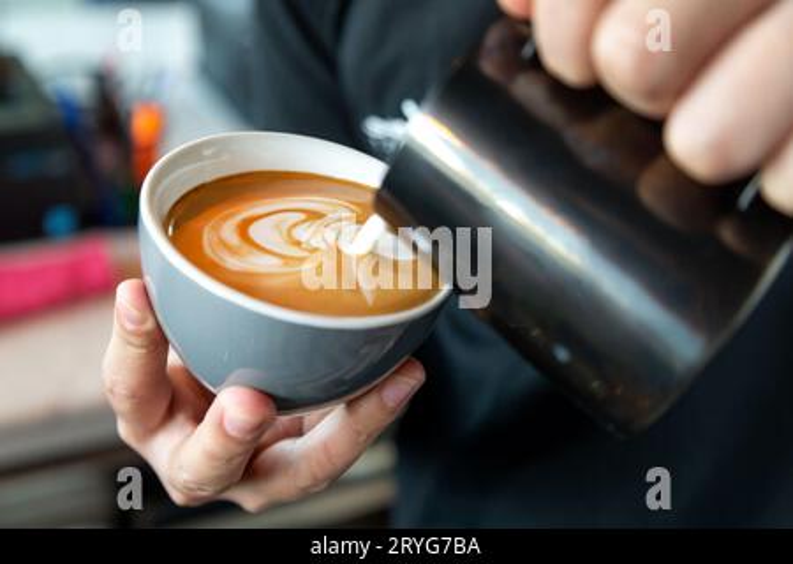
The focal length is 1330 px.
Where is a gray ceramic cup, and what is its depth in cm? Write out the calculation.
Pixel: (256, 323)
Edges: (168, 154), (348, 397)
Span in pixels = √((348 - 168)² + (397 - 154)²) = 302 px
Real span ≈ 9.5 cm
Distance from the camera = focal length × real span / span in pixels = 1330 × 9.5 / 302 = 41.8 cm
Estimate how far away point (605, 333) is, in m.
0.395
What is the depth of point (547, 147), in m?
0.394
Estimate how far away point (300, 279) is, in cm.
43.5
